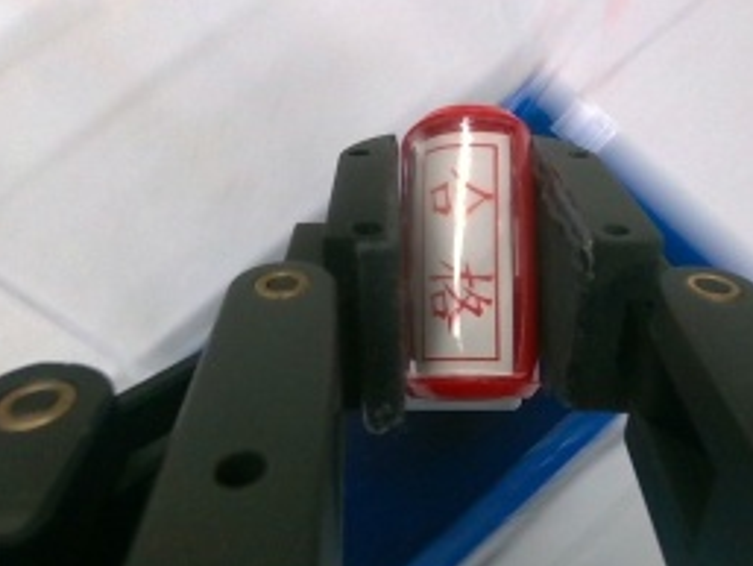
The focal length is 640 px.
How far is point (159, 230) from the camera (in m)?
0.18
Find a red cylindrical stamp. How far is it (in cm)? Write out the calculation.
Position in the image: (467, 197)
Endpoints: (464, 106), (474, 399)
Span in pixels = √((474 − 464)² + (399 − 106)²) = 293 px
True span ≈ 4.8 cm
Distance = focal length × true span ÷ span in pixels = 640 × 4.8 ÷ 293 = 10.5 cm
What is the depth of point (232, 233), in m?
0.18
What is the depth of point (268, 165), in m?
0.18
